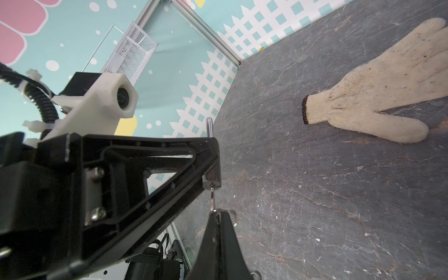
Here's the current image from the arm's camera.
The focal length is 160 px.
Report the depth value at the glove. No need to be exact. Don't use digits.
twenty-two centimetres
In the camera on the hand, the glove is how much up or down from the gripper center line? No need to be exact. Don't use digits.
up five centimetres
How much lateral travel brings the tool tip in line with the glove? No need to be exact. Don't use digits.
right twenty-six centimetres
